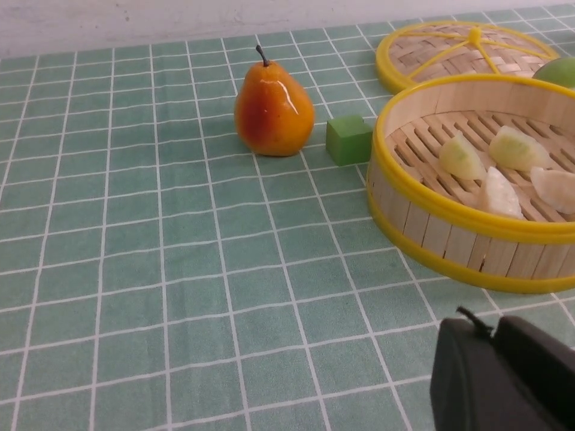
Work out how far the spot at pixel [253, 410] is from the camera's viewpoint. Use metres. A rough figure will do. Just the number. 0.35
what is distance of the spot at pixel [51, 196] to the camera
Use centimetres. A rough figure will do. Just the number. 51
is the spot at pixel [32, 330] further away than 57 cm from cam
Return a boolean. false
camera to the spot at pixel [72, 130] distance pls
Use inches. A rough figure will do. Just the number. 24
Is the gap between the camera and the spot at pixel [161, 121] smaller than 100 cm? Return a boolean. true
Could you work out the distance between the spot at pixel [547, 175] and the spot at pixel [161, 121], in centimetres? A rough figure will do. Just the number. 40
